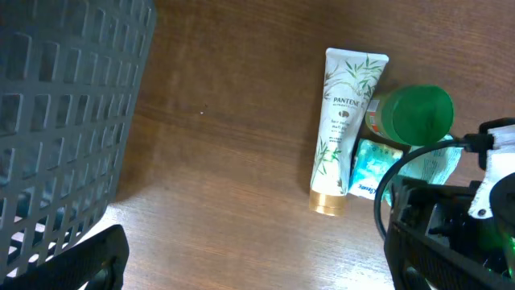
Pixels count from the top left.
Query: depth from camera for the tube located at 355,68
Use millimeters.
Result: about 326 millimeters
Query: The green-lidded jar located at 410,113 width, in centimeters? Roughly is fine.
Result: about 6 centimeters
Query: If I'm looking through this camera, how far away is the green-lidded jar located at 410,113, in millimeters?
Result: about 274 millimeters
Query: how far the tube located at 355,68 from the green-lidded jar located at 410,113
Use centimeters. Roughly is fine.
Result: about 9 centimeters
